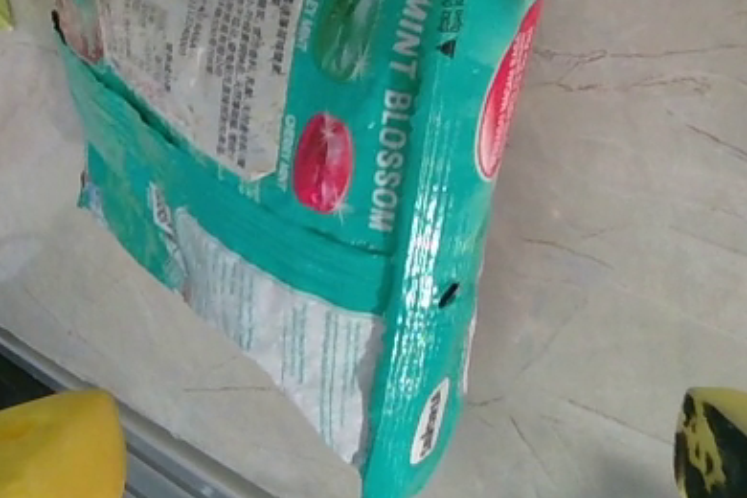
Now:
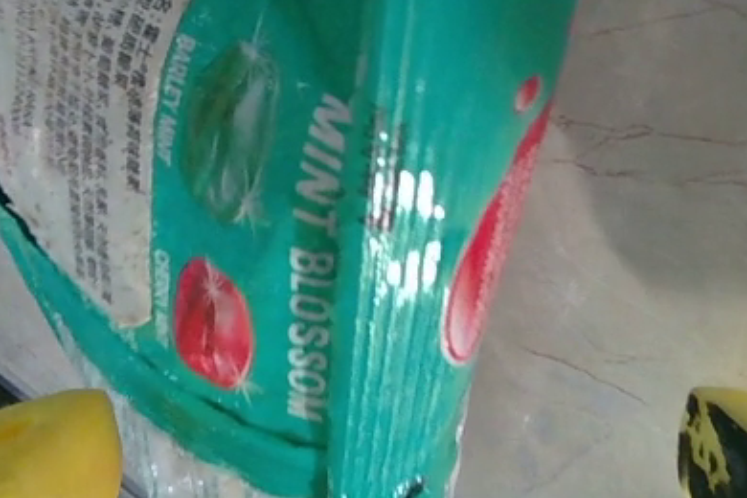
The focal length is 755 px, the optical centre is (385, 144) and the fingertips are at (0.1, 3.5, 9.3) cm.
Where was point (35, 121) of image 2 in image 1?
[200, 43]
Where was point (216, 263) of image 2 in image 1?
[332, 112]
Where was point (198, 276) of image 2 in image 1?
[317, 127]
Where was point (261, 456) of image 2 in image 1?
[345, 272]
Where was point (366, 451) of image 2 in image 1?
[422, 244]
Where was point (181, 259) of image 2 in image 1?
[305, 118]
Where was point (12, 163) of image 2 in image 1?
[172, 79]
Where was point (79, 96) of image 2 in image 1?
[241, 17]
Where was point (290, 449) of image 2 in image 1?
[367, 259]
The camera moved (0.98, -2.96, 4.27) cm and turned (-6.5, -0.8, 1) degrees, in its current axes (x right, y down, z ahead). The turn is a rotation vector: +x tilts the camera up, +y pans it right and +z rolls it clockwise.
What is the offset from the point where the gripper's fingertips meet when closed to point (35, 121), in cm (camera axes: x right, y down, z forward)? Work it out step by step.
Same point in image 1: (200, 43)
Lens distortion: small
Without the rotation = (200, 43) rotated by (6.5, 0.8, -1) degrees = (205, -42)
Shift in x = 205 - 35 = 170 px
Pixels from centre = 205 - 385 = -180 px
Depth = (focal length · move right - pixels from centre · move ahead) / shift = (755 · 0.98 - (-180) · 4.27) / 170 = (739.9 - (-768.6)) / 170 = 1508.5 / 170 = 8.9 cm
Right of the camera = (x - centre x) · depth / focal length = (35 - 385) · 8.9 / 755 = -4.1 cm
Down from the camera = (y - centre y) · depth / focal length = (121 - 144) · 8.9 / 755 = -0.3 cm
From the fingertips = (right, down, depth) - fingertips = (-4.1, -0.3, 8.9) - (0.1, 3.5, 9.3) = (-4.2, -3.8, -0.4) cm
Between the fingers? no
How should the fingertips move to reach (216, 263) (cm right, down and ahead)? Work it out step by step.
Same point in image 1: (332, 112)
Lens distortion: small
Without the rotation = (332, 112) rotated by (6.5, 0.8, -1) degrees = (341, 26)
Shift in y = 26 - 263 = -237 px
Pixels from centre = 26 - 144 = -118 px
Depth = (focal length · move down - pixels from centre · move ahead) / shift = (755 · (-2.96) - (-118) · 4.27) / (-237) = (-2234.8 - (-503.86)) / (-237) = -1730.94 / (-237) = 7.3 cm
Right of the camera = (x - centre x) · depth / focal length = (216 - 385) · 7.3 / 755 = -1.6 cm
Down from the camera = (y - centre y) · depth / focal length = (263 - 144) · 7.3 / 755 = 1.2 cm
From the fingertips = (right, down, depth) - fingertips = (-1.6, 1.2, 7.3) - (0.1, 3.5, 9.3) = (-1.7, -2.3, -2.0) cm
Between the fingers? no
